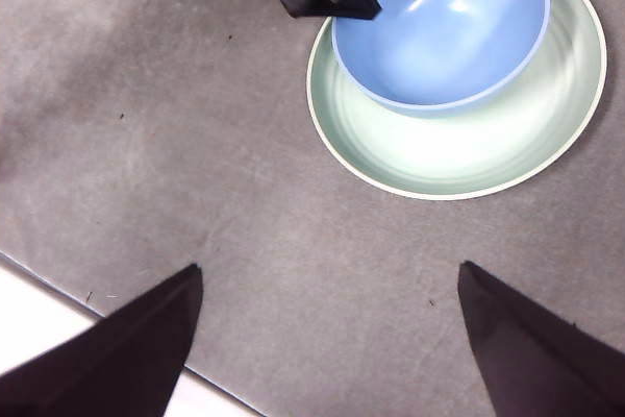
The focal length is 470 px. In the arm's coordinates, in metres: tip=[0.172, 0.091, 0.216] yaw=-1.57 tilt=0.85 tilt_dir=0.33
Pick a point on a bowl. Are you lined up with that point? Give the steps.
Bowl: pixel (442, 16)
Where the gripper would land, going straight down: (435, 335)
Offset right in the image: about 0.025 m
Offset up in the image: about 0.232 m
Image right, in the arm's axes = (cos(yaw), sin(yaw)) = (cos(-1.57), sin(-1.57)) = (0.001, -1.000)
Image up, in the arm's axes = (-sin(yaw), cos(yaw)) = (1.000, 0.001)
Move = offset right * image right + offset up * image up = 0.025 * (0.001, -1.000) + 0.232 * (1.000, 0.001) = (0.232, -0.025) m
New position = tip + move = (0.172, 0.091) + (0.232, -0.025) = (0.404, 0.066) m
Length of the move = sqrt(0.232^2 + (-0.025)^2) = 0.233 m
Lined up (within 0.02 m)? 0.233 >= 0.02, so no
